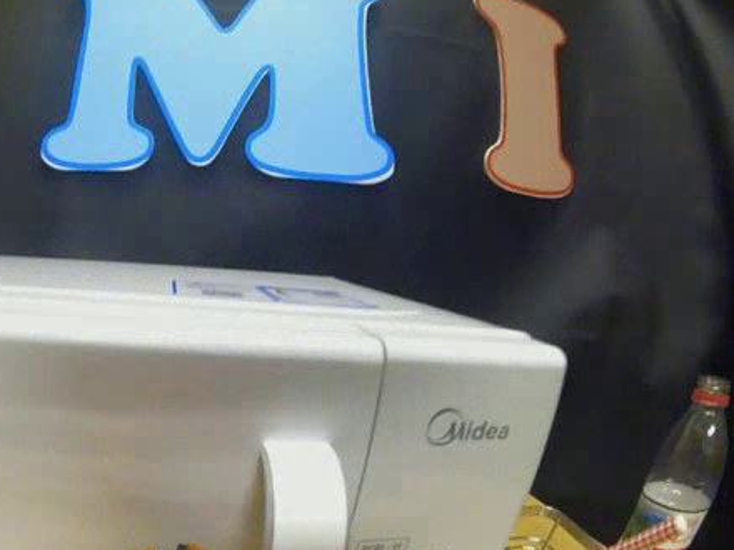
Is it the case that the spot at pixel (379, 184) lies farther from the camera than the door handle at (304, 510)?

Yes.

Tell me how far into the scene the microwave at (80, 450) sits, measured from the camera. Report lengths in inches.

4.8 in.

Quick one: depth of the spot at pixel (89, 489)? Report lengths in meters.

0.122 m.

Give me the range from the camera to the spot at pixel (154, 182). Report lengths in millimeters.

469 mm.

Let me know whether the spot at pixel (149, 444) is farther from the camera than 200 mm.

No.

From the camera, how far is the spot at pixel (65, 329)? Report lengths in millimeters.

120 mm.

